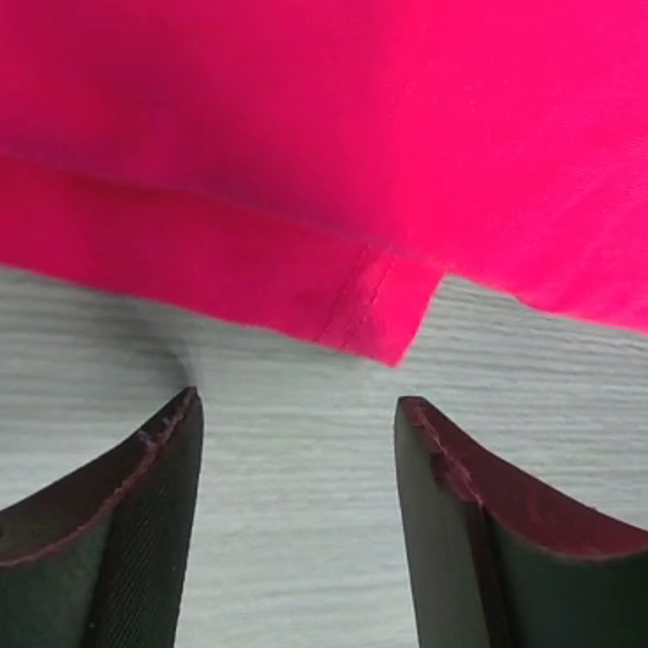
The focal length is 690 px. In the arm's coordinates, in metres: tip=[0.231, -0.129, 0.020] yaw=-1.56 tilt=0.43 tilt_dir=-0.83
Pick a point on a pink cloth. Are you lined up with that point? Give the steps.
Pink cloth: at (240, 108)
Spot straight below the gripper: (288, 379)
Error right in the picture ≈ -0.009 m
Error up in the picture ≈ 0.063 m
Picture right, in the arm's axes = (cos(yaw), sin(yaw)) = (cos(-1.56), sin(-1.56)) = (0.011, -1.000)
Picture up, in the arm's axes = (-sin(yaw), cos(yaw)) = (1.000, 0.011)
Move = error right × picture right + error up × picture up = -0.009 × (0.011, -1.000) + 0.063 × (1.000, 0.011) = (0.063, 0.010) m
Goal = tip + move = (0.231, -0.129) + (0.063, 0.010) = (0.294, -0.119) m
Distance to move = √(0.063² + 0.010²) = 0.064 m
Lined up (within 0.02 m)? 0.064 ≥ 0.02, so no
